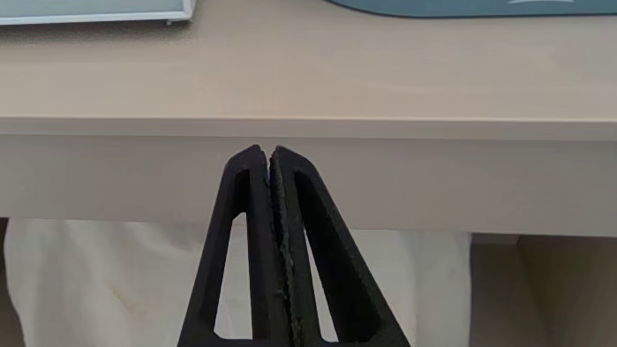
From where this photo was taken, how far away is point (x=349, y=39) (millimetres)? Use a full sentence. In this image, the depth of point (x=349, y=39) is roughly 416 mm.
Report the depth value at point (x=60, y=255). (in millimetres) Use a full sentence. Looking through the camera, point (x=60, y=255) is about 582 mm away.
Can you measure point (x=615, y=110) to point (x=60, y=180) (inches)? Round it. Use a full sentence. A string stretched from point (x=615, y=110) to point (x=60, y=180) would measure 14 in.
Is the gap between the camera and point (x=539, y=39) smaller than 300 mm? No
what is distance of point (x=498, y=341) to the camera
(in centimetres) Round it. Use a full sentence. The distance from the camera to point (x=498, y=341) is 81 cm.
